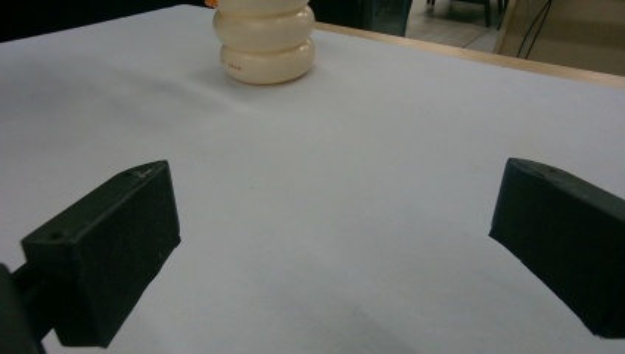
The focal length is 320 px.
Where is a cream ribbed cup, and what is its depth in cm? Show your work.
Pixel: (264, 40)
Opposite edges: (221, 42), (311, 42)
Size in pixels = 311 − 221 = 90 px
Physical size ≈ 8.9 cm
Depth = focal length × physical size / size in pixels = 320 × 8.9 / 90 = 31.6 cm
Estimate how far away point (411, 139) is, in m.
0.25
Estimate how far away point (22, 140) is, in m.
0.26
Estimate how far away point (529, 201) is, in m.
0.08
